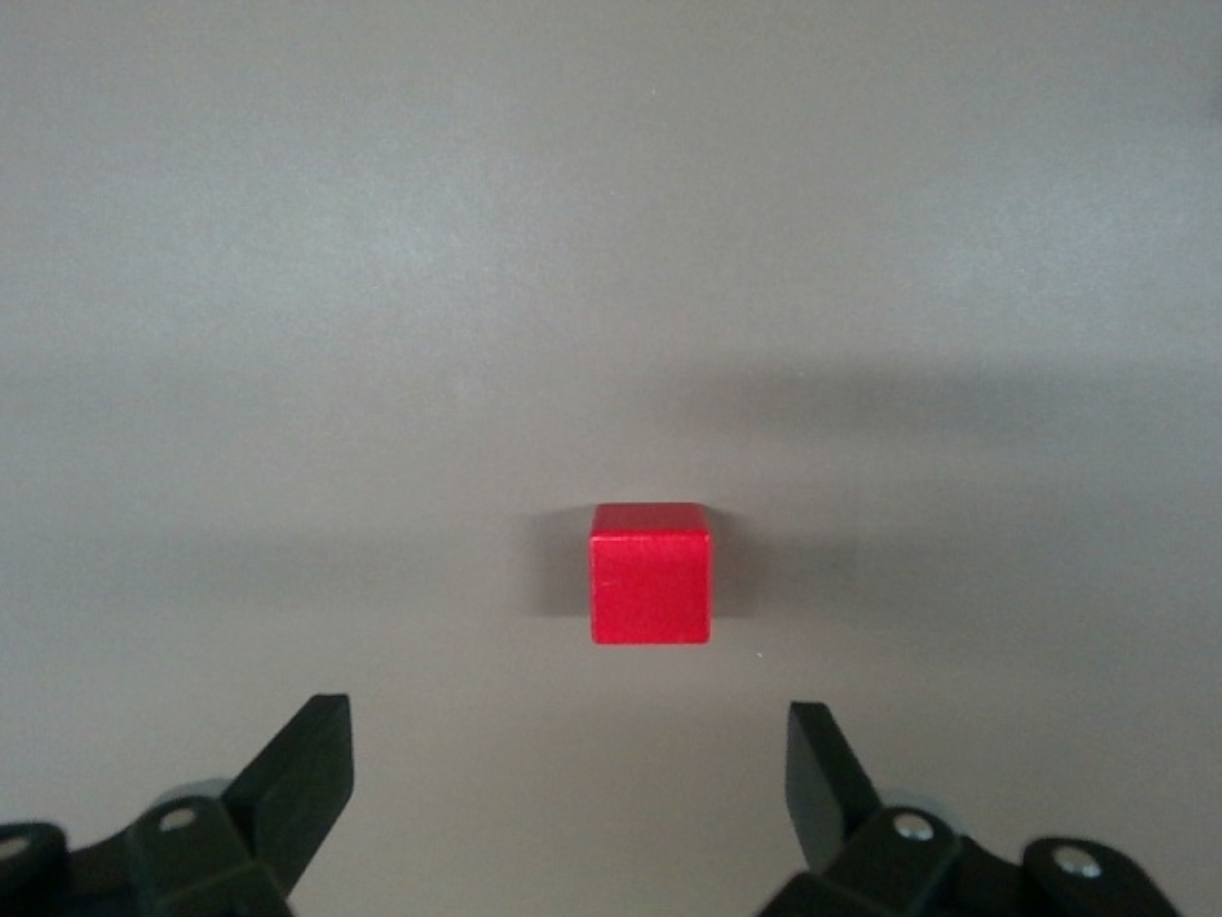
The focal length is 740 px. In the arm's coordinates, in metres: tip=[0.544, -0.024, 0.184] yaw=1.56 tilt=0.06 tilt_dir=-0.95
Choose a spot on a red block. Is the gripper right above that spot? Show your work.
Red block: pixel (652, 549)
Spot straight below the gripper: (608, 575)
Offset right in the picture: about 0.018 m
Offset up in the picture: about 0.011 m
Picture right, in the arm's axes = (cos(yaw), sin(yaw)) = (cos(1.56), sin(1.56)) = (0.011, 1.000)
Picture up, in the arm's axes = (-sin(yaw), cos(yaw)) = (-1.000, 0.011)
Move = offset right * picture right + offset up * picture up = 0.018 * (0.011, 1.000) + 0.011 * (-1.000, 0.011) = (-0.011, 0.018) m
Target = tip + move = (0.544, -0.024) + (-0.011, 0.018) = (0.533, -0.006) m
Distance to move = sqrt((-0.011)^2 + 0.018^2) = 0.021 m
Lined up (within 0.02 m)? 0.021 >= 0.02, so no
